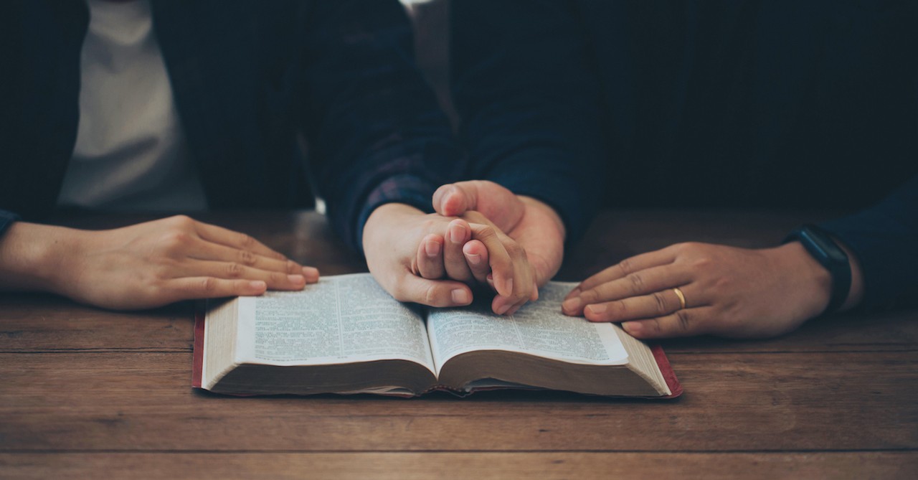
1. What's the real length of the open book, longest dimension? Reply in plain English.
It measures roughly 291 mm.
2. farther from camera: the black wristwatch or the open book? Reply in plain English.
I think the black wristwatch.
